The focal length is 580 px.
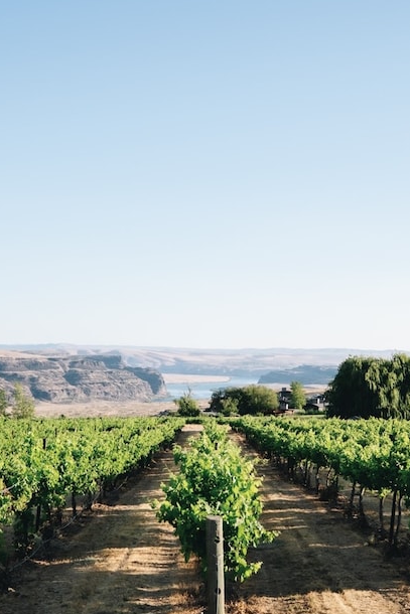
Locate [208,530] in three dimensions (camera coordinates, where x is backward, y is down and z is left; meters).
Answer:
(-8.32, 3.30, -0.04)

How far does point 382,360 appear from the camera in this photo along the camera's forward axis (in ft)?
218

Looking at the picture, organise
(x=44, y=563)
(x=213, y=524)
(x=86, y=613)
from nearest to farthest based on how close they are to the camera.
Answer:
1. (x=213, y=524)
2. (x=86, y=613)
3. (x=44, y=563)

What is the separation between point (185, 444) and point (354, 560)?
118 feet

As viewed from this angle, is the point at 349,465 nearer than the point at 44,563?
No

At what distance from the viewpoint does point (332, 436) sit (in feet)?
90.6

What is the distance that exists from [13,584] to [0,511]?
6.64 ft

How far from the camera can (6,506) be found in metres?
11.6

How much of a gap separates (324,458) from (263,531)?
447 inches

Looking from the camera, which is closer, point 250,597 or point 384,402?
point 250,597

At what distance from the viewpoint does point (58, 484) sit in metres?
14.9

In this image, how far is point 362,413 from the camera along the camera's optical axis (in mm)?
62766

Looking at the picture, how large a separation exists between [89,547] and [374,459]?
324 inches

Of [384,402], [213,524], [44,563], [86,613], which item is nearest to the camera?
[213,524]

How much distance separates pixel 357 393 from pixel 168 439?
2754cm

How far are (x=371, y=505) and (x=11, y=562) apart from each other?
14606 mm

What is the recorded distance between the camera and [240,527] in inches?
424

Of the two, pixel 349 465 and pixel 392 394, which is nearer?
pixel 349 465

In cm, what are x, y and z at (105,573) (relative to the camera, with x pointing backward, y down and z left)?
(-1305, 622, 231)

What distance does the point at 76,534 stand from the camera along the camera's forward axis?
16.9 m

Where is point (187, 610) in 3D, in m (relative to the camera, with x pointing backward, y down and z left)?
(-10.76, 5.82, 0.33)

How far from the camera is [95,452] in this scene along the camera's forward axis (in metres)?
20.3

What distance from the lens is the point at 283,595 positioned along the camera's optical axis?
38.5 feet
